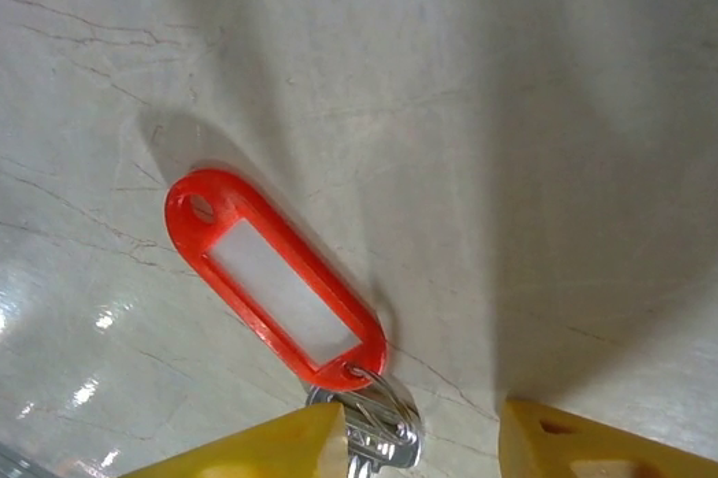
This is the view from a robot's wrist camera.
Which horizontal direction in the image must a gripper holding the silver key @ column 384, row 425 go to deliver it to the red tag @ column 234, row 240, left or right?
left

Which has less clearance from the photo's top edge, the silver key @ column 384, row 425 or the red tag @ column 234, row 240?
the red tag

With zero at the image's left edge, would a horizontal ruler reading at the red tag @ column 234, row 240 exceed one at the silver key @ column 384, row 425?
no

